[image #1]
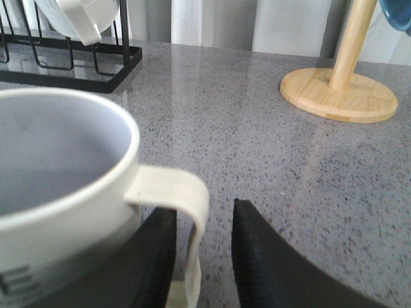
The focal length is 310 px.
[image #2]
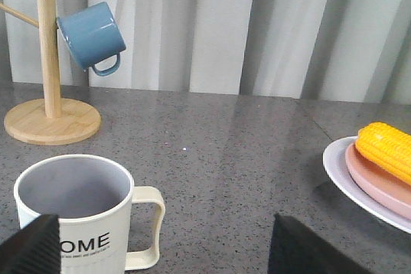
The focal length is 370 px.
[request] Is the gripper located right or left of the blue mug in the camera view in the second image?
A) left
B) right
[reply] B)
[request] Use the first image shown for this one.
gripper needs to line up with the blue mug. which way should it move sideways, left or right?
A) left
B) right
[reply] B)
